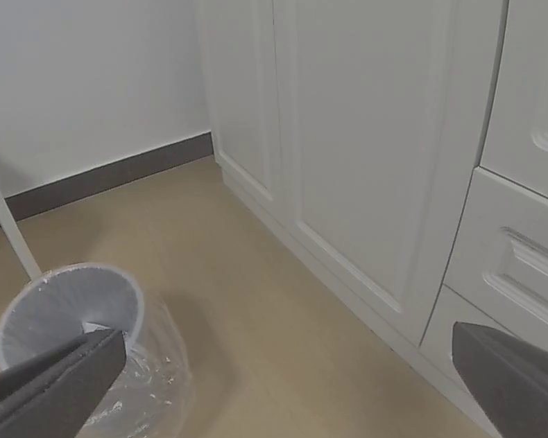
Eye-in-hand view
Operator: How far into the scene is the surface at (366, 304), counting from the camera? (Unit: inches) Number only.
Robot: 26.7
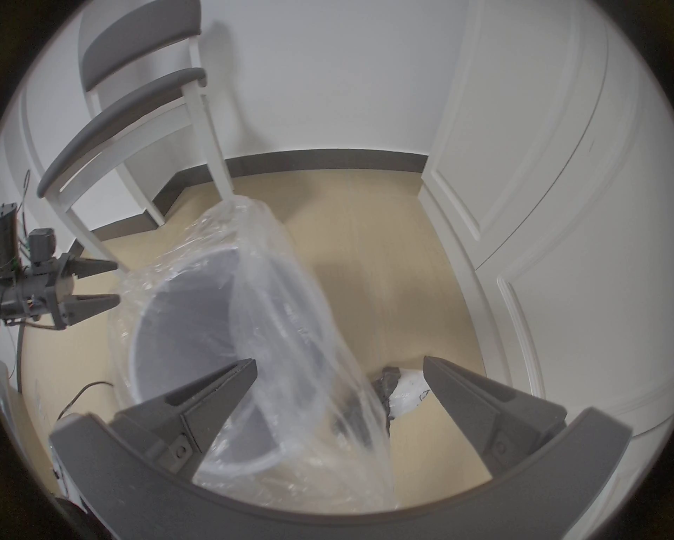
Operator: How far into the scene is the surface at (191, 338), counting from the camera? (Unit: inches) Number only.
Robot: 7.4
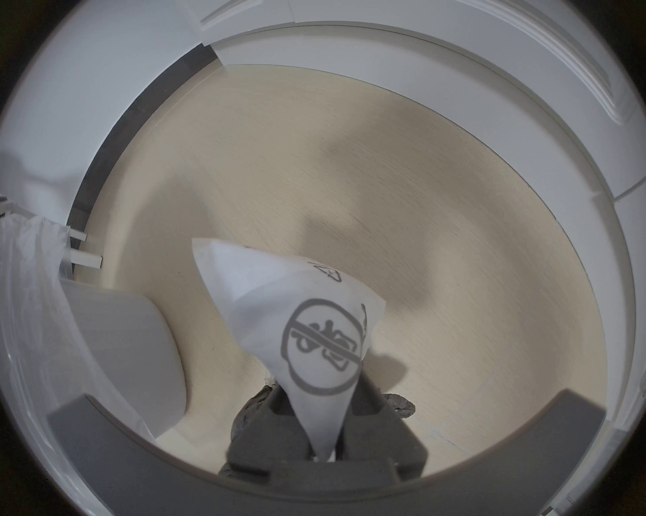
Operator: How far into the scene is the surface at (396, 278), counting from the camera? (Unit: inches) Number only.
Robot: 4.9
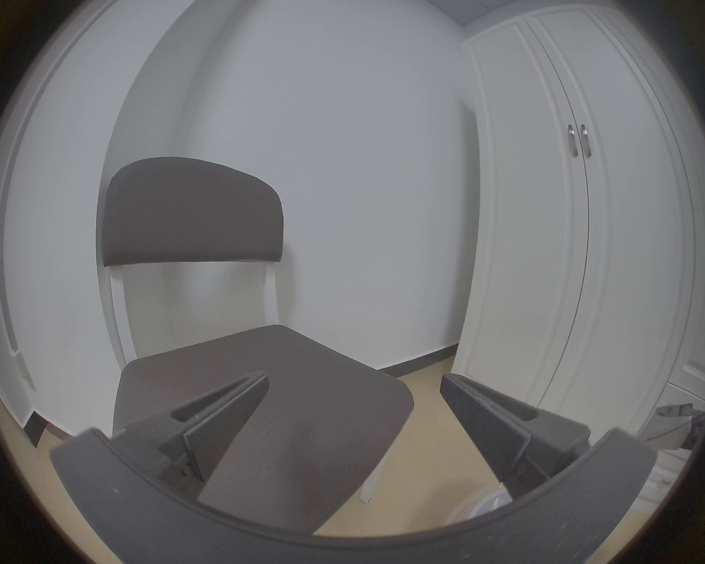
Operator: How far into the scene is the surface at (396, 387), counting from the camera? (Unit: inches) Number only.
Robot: 10.3
